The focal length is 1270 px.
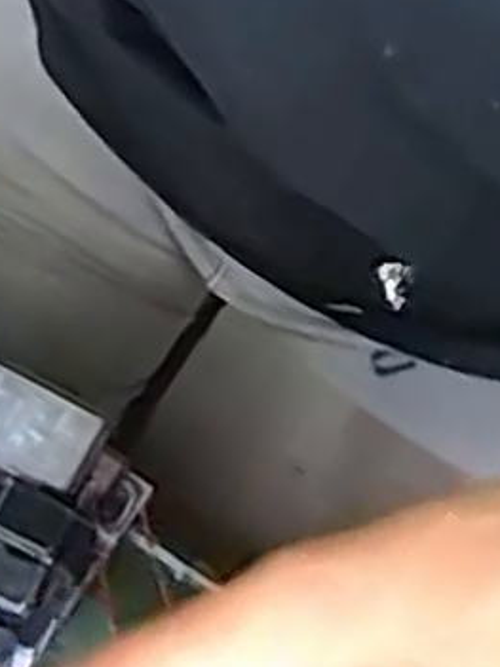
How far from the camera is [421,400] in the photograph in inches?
17.01

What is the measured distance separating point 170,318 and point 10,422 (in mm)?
193

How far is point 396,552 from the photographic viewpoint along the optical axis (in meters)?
0.199

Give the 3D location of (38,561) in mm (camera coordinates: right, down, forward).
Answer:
(-45, 48, 271)

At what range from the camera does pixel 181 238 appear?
1.464ft

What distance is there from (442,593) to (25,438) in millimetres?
123

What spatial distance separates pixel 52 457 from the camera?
28.3cm

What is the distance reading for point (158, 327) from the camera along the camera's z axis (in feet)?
1.557

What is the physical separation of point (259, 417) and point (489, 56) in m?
0.238

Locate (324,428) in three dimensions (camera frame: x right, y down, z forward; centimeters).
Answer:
(2.6, 3.3, 44.2)

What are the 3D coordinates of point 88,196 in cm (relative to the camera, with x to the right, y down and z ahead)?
(-5.6, -4.8, 43.9)

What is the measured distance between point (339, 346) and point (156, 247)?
73mm

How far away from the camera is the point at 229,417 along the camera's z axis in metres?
0.467

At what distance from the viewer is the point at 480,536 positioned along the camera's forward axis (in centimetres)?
19.7

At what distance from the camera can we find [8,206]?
0.430 meters

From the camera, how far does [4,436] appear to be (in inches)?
11.14

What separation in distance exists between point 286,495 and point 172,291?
84 millimetres
